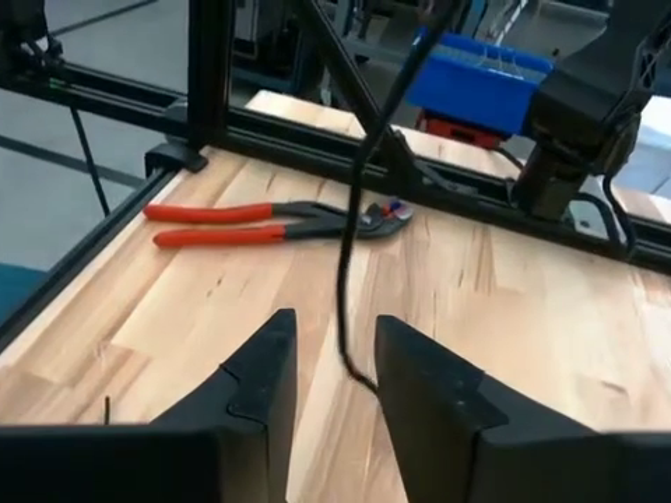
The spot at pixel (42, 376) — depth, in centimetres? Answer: About 24.9 centimetres
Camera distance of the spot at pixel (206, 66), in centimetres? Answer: About 43.2 centimetres
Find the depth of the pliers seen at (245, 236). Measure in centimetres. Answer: About 37.1 centimetres
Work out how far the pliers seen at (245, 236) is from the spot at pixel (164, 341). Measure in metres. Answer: About 0.116 metres
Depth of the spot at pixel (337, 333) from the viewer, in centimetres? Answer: About 32.5 centimetres
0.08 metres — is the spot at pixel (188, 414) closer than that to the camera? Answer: Yes
